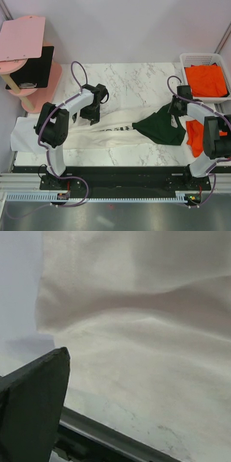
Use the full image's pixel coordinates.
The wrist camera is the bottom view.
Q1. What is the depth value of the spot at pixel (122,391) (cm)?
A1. 25.7cm

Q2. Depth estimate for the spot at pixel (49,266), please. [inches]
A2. 8.6in

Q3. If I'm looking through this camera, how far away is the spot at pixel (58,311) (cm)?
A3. 21.9cm

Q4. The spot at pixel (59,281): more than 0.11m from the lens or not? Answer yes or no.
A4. Yes

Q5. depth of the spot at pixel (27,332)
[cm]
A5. 31.3cm

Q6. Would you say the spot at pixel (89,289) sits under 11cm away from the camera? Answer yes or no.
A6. No

